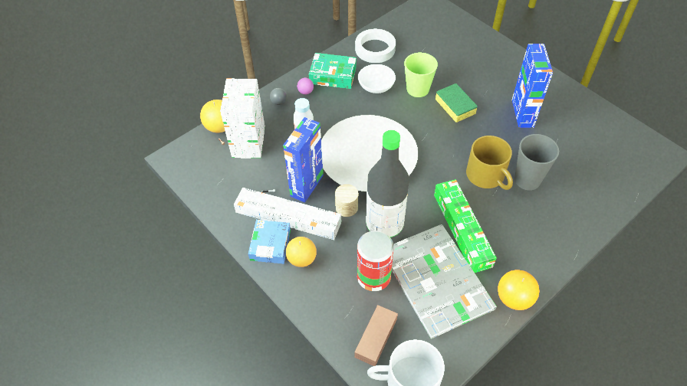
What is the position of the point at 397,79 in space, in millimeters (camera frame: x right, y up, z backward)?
(134, 283, -1559)

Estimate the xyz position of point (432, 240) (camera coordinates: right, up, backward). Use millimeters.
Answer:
(180, -95, -1267)

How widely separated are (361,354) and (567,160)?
25.88 inches

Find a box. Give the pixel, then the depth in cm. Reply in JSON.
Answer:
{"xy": [269, 241], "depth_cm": 125.3}

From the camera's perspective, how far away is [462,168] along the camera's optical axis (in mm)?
1392

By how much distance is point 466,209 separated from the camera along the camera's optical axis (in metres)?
1.278

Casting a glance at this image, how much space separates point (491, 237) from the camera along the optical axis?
1.285 metres

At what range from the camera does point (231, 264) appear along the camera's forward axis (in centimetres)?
195.9

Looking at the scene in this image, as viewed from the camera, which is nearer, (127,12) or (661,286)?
(661,286)

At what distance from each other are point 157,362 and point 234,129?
31.89 inches

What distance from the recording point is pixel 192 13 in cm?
268.2

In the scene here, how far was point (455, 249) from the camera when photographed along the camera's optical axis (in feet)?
4.112

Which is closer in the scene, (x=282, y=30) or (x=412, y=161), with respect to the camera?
(x=412, y=161)

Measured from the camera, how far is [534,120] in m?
1.440

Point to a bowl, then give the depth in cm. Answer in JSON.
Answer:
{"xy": [376, 78], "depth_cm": 155.6}

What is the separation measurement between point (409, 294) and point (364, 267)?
11.3 cm

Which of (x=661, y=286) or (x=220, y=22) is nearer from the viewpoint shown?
(x=661, y=286)

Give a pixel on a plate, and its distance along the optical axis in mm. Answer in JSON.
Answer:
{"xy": [362, 148], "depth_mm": 1423}

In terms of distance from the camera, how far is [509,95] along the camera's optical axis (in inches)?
59.91

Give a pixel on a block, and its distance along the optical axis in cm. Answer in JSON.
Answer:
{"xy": [376, 335], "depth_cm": 113.6}

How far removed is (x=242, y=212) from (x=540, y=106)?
697 millimetres
